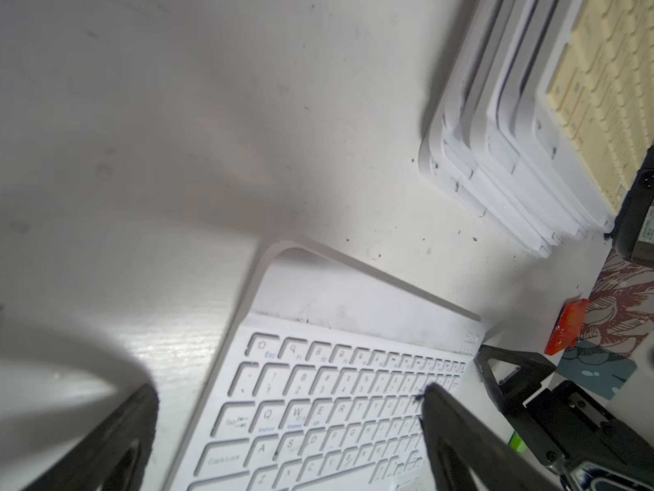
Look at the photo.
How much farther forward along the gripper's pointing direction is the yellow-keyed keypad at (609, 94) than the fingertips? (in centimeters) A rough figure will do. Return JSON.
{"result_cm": 10}

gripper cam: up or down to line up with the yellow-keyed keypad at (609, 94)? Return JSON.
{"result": "up"}

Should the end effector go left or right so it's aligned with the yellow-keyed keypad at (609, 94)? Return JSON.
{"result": "right"}

